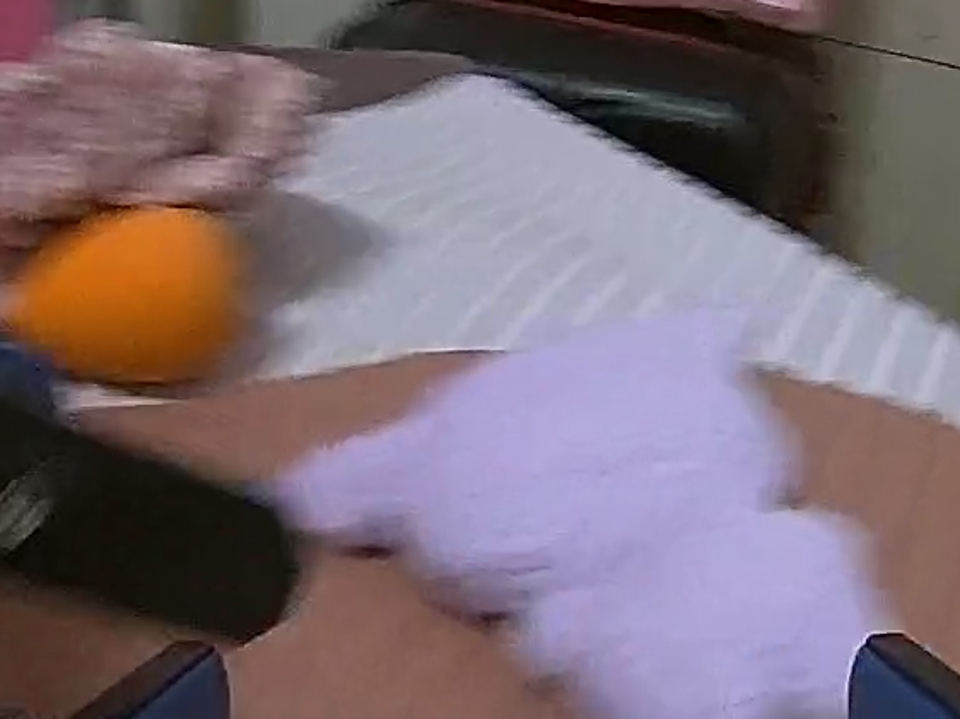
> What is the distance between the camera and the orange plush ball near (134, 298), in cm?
around 27.1 centimetres
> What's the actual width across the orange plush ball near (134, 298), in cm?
around 3.9 centimetres
